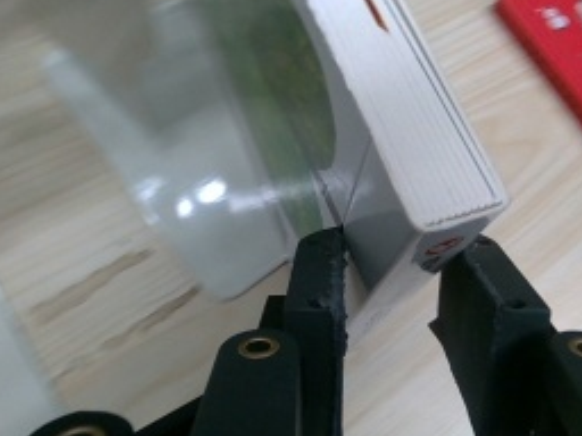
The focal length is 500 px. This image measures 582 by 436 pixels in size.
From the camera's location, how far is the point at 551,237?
0.208m

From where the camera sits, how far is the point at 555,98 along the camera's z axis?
0.238 m

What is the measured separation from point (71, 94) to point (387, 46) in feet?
0.587

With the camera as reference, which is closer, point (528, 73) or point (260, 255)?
point (260, 255)

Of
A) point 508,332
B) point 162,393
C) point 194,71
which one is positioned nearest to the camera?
point 508,332

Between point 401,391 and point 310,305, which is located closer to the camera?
point 310,305

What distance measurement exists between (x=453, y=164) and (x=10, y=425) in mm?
171

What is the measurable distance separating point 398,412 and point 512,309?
124 millimetres

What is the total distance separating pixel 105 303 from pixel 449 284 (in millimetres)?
140

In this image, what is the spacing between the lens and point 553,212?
8.37 inches

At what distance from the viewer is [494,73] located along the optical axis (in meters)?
0.243

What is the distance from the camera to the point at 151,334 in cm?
18.6

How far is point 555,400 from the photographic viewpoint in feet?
0.205

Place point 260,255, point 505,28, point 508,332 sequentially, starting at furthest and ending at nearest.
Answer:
point 505,28 > point 260,255 > point 508,332

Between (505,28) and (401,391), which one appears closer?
(401,391)

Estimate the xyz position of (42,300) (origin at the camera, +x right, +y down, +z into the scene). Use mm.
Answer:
(-90, 31, 190)

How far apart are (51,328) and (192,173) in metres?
0.077

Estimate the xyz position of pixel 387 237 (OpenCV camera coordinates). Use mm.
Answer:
(16, 3, 81)

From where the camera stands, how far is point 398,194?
73 millimetres

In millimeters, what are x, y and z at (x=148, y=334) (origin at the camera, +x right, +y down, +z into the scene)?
(-51, 43, 186)

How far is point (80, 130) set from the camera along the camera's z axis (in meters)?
0.218

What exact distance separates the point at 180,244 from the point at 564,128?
0.189 meters

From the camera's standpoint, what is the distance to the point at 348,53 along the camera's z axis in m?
0.082
